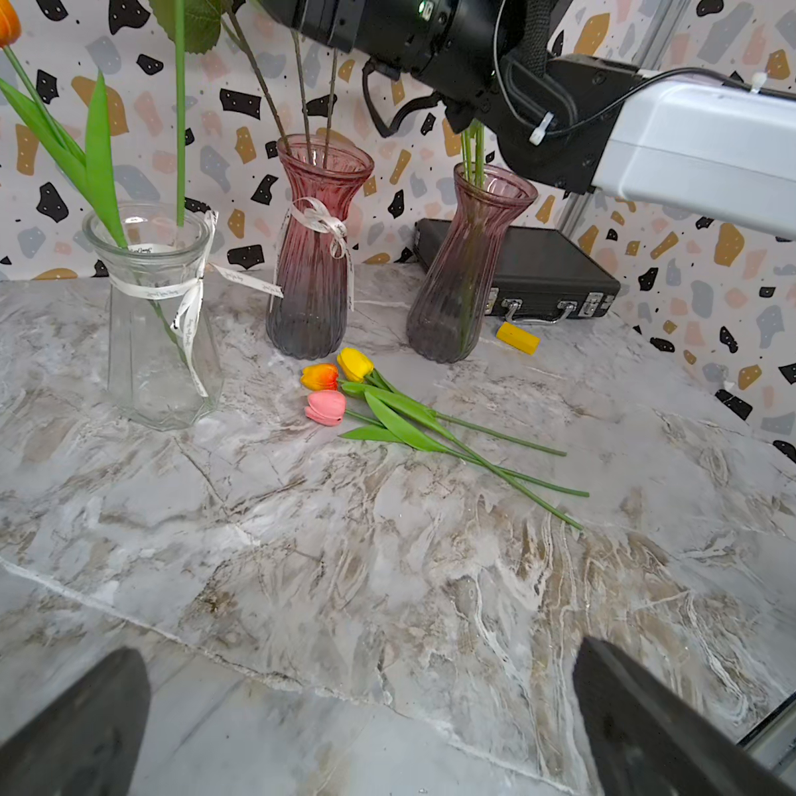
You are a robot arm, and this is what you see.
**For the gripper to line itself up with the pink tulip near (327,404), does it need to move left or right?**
Left

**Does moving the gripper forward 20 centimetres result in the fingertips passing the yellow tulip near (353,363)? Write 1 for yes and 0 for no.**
0

